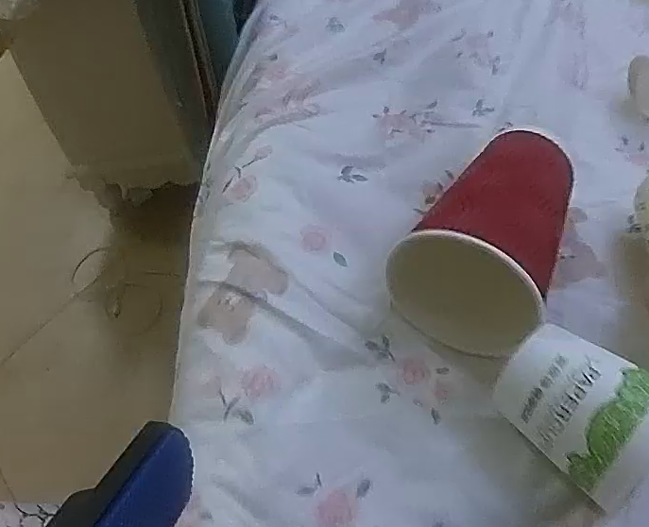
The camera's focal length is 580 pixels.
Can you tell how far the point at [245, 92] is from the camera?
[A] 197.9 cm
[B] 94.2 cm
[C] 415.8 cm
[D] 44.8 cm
D
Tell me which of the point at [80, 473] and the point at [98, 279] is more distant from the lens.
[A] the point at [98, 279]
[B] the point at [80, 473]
A
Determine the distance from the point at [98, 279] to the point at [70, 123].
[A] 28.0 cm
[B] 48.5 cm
A
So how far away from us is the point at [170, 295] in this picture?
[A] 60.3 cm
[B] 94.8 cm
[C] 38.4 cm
B
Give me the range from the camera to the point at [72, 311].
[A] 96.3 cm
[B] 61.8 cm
A
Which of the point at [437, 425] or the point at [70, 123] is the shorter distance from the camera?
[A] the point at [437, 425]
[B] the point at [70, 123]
A
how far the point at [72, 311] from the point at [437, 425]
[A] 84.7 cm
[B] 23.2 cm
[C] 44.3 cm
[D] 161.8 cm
A
